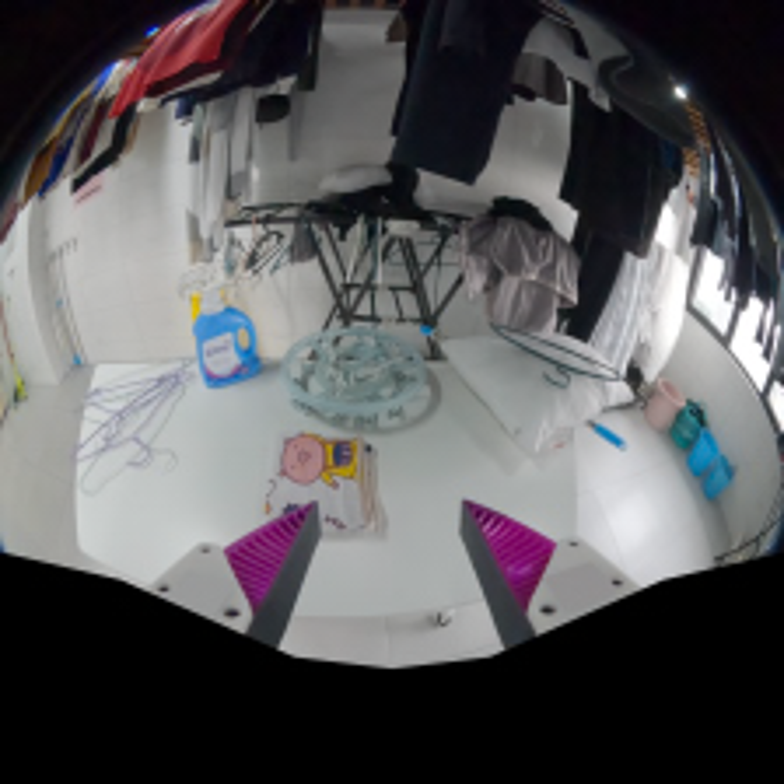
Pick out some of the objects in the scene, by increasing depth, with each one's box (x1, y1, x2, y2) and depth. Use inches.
blue detergent bottle: [192, 287, 262, 388]; 24.1 in
round clip drying hanger: [231, 206, 290, 284]; 37.2 in
black folding rack: [228, 203, 469, 360]; 39.8 in
gray jacket: [458, 217, 581, 332]; 42.3 in
black pants: [560, 217, 626, 343]; 43.7 in

